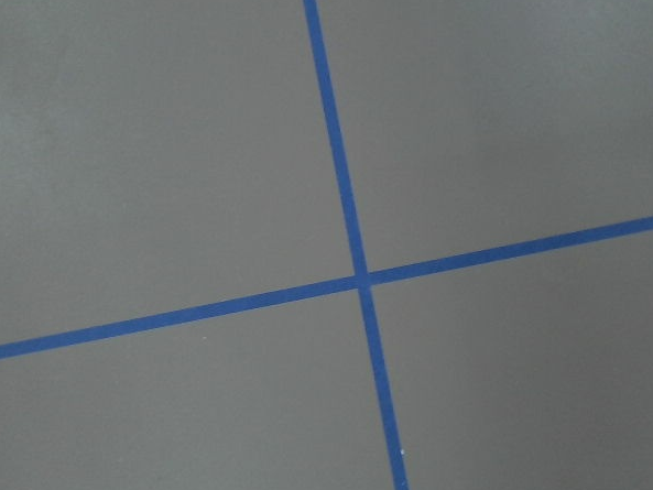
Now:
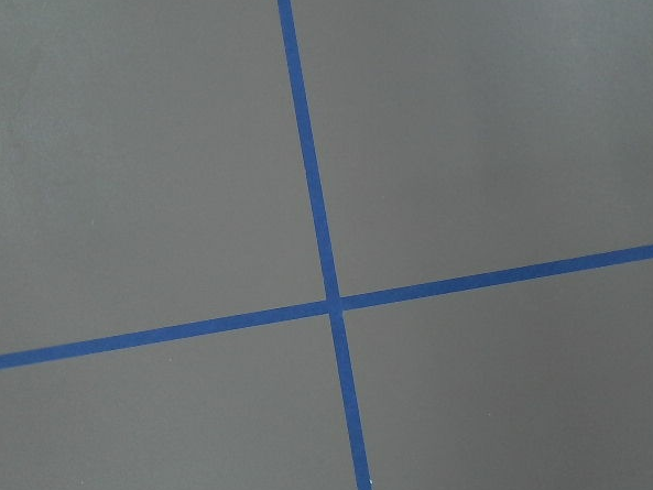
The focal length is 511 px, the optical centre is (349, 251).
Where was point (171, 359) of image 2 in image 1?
[204, 337]
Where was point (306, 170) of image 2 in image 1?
[331, 149]
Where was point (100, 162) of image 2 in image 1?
[130, 146]
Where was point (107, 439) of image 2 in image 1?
[144, 417]
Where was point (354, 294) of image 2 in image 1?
[381, 269]
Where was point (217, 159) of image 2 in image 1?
[244, 140]
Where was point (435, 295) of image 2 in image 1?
[461, 269]
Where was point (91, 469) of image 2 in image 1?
[129, 446]
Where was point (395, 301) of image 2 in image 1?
[422, 275]
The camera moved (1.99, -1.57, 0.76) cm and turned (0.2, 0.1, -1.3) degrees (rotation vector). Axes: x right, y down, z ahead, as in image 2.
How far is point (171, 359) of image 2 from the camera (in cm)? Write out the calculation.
In image 1: (204, 337)
Lens distortion: small
Corrected for the turn = (204, 337) rotated by (-0.2, -0.1, 1.3) degrees = (201, 336)
Parallax in x = 201 - 171 = 30 px
Pixels from centre = 201 - 349 = -148 px
Depth = (focal length * move right - pixels from centre * move ahead) / parallax = (511 * 1.99 - (-148) * 0.76) / 30 = (1016.89 - (-112.48)) / 30 = 1129.37 / 30 = 37.6 cm
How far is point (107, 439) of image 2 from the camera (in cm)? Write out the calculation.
In image 1: (144, 417)
Lens distortion: small
Corrected for the turn = (144, 417) rotated by (-0.2, -0.1, 1.3) degrees = (139, 414)
Parallax in x = 139 - 107 = 32 px
Pixels from centre = 139 - 349 = -210 px
Depth = (focal length * move right - pixels from centre * move ahead) / parallax = (511 * 1.99 - (-210) * 0.76) / 32 = (1016.89 - (-159.6)) / 32 = 1176.49 / 32 = 36.8 cm
